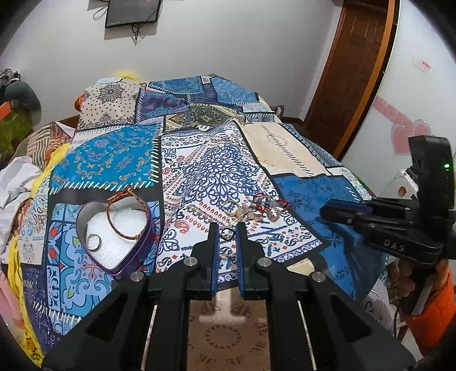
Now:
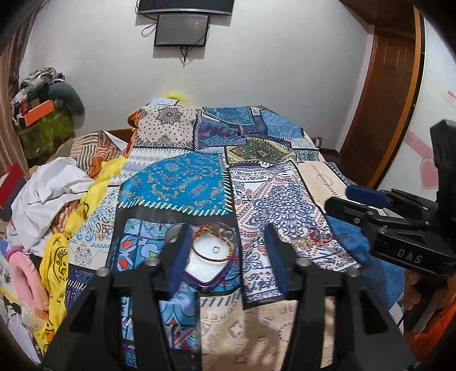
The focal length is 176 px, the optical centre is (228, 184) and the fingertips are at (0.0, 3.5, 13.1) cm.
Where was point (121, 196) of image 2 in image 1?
[51, 182]
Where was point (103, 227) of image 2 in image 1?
[39, 218]
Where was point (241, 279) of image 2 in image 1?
[154, 265]
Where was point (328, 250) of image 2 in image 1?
[274, 223]
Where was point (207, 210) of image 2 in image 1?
[130, 184]
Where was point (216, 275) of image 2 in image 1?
[122, 260]
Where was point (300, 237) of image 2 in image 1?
[234, 206]
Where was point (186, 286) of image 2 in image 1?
[103, 273]
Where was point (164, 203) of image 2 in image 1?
[87, 182]
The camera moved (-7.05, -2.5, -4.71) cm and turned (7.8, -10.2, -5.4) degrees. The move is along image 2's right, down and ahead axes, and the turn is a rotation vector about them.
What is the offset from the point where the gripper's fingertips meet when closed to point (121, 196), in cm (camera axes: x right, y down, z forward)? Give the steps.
In image 1: (51, 182)
Lens distortion: too large to triangulate
Estimated depth: about 28.9 cm
Right of the camera: about -20.4 cm
Down from the camera: about 2.4 cm
Offset = (right, down, depth) - fingertips = (-20.4, 2.4, 28.9) - (0.0, 3.5, 13.1) = (-20.4, -1.1, 15.8) cm
Between the fingers? no
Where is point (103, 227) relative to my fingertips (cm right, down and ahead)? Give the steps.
In image 1: (39, 218)
Lens distortion: too large to triangulate
Estimated depth: about 25.4 cm
Right of the camera: about -22.8 cm
Down from the camera: about 7.9 cm
Offset = (right, down, depth) - fingertips = (-22.8, 7.9, 25.4) - (0.0, 3.5, 13.1) = (-22.8, 4.4, 12.3) cm
Between the fingers? no
